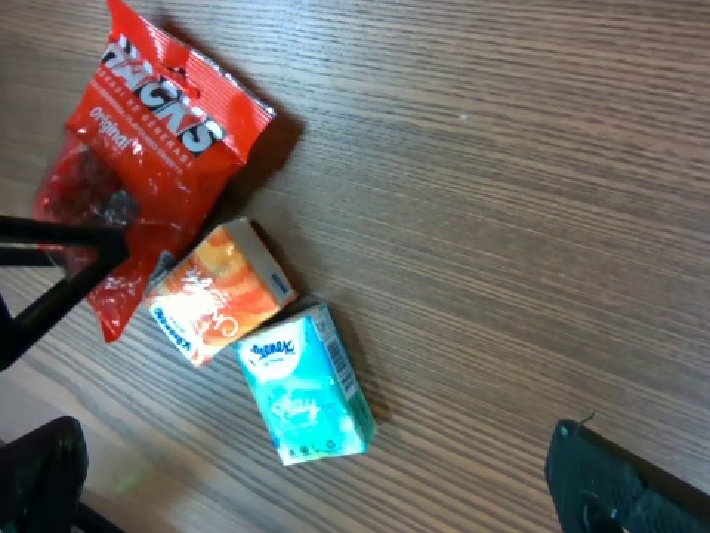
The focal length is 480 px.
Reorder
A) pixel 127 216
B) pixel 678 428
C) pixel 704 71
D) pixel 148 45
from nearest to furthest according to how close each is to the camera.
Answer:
pixel 704 71
pixel 678 428
pixel 148 45
pixel 127 216

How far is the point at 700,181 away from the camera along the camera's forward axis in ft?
0.604

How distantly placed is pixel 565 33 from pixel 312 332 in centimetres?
16.3

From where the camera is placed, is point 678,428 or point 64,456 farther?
point 678,428

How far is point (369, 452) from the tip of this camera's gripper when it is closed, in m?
0.184

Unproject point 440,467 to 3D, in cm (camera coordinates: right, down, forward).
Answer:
(4.3, 10.3, 25.1)

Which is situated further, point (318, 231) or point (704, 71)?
point (318, 231)

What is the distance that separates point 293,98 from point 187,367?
181 millimetres

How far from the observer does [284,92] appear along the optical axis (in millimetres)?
234

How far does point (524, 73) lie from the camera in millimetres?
196

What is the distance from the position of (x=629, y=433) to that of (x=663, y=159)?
0.114m

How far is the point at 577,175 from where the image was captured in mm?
198

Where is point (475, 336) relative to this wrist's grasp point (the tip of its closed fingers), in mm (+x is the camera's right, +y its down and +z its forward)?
(63, -2, 134)

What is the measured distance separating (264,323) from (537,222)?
5.75 inches

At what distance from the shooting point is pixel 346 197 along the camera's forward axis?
0.773ft

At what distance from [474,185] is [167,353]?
0.218m

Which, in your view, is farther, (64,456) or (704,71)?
(704,71)

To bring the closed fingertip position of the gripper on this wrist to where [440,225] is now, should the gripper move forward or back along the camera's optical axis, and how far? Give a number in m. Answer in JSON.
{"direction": "forward", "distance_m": 0.128}

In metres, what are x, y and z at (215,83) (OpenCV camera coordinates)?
(-0.067, -0.088, 0.225)

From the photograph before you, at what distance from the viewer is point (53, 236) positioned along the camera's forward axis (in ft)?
0.646

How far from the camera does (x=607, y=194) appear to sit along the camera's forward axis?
196 mm

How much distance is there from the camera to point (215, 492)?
32.0 cm

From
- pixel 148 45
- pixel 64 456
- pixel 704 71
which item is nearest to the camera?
pixel 64 456

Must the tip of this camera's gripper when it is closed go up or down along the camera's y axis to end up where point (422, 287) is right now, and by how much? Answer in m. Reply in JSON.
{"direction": "up", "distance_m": 0.025}

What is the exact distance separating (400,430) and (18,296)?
31.0 cm

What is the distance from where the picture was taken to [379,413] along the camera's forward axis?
257 millimetres

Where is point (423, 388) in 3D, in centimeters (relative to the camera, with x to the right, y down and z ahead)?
(3.4, 6.1, 24.4)
